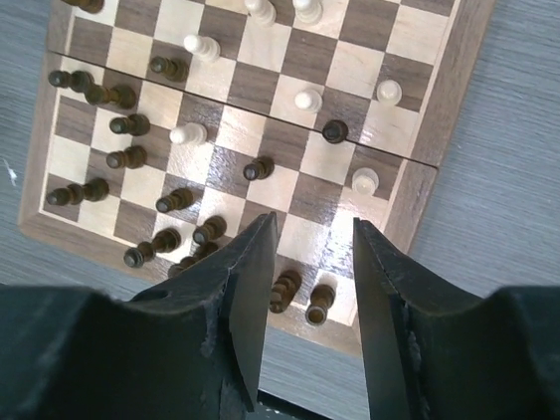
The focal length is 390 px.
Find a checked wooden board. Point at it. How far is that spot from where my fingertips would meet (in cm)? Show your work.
Where the fingertips would meet: pixel (312, 227), depth ≈ 14.9 cm
Checked wooden board: pixel (414, 31), depth ≈ 23.5 cm
Ahead = object depth - fingertip depth = 23.5 - 14.9 = 8.6 cm
Right of the fingertips ≈ 6.0 cm
Down from the fingertips ≈ -10.9 cm
Straight-line distance = sqrt(ahead^2 + right^2 + down^2) = sqrt(8.6^2 + 6.0^2 + (-10.9)^2) = 15.1 cm
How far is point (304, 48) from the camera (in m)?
0.247
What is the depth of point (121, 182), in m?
0.280
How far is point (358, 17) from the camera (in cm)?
23.9
